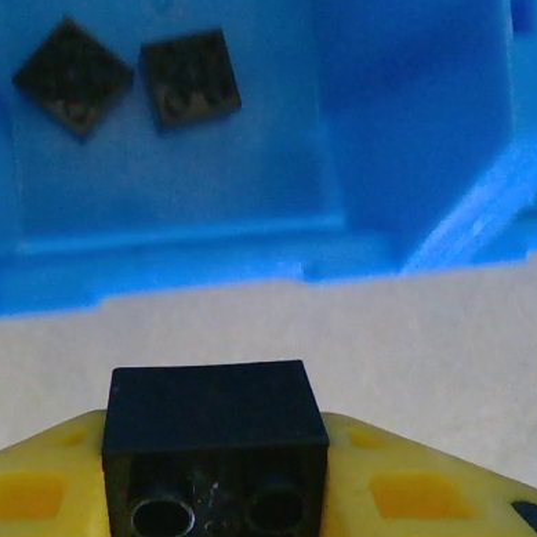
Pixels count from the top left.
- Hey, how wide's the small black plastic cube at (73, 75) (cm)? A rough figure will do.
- 3 cm
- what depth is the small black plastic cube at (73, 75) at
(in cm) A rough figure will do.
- 19 cm
